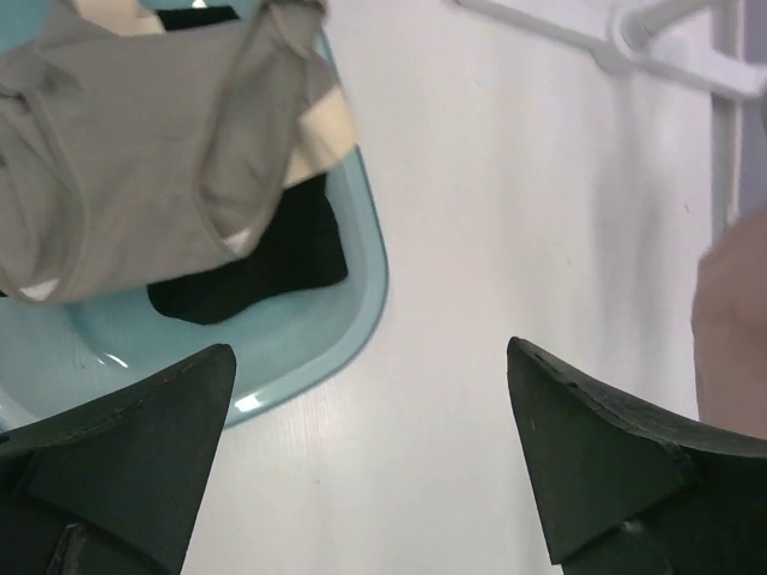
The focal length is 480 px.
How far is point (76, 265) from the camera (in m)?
0.260
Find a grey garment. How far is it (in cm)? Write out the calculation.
Pixel: (142, 156)
Edge pixels: (162, 35), (162, 279)
Apparent size = 279 - 35 = 244 px
Real size: about 13.8 cm
Distance from the camera = focal length * real size / apparent size = 480 * 13.8 / 244 = 27.1 cm
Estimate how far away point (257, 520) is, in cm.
39.0
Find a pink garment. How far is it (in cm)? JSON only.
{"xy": [731, 298], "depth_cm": 34.0}
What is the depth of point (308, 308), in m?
0.352
